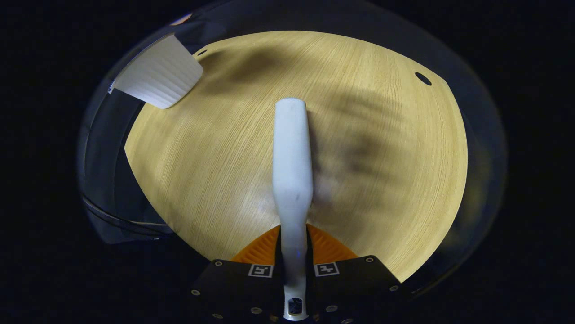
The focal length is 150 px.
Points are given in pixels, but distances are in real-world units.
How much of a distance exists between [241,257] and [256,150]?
0.14m

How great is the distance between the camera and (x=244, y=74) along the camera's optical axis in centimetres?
20.1

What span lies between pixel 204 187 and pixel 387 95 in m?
0.32

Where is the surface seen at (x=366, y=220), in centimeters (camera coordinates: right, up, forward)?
(9.5, -7.5, 14.2)

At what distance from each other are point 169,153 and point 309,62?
31.3 centimetres

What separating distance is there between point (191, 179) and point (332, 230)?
21.1 centimetres

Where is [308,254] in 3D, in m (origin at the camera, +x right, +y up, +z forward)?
(0.015, -0.073, 0.086)

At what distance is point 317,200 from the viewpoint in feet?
0.51

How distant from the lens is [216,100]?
19.7cm

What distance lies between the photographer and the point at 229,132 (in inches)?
7.21

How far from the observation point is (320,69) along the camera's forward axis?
0.18 meters

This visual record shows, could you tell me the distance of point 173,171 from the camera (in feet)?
0.62

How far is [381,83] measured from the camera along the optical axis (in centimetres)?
16.4

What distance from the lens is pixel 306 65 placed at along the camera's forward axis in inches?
7.33
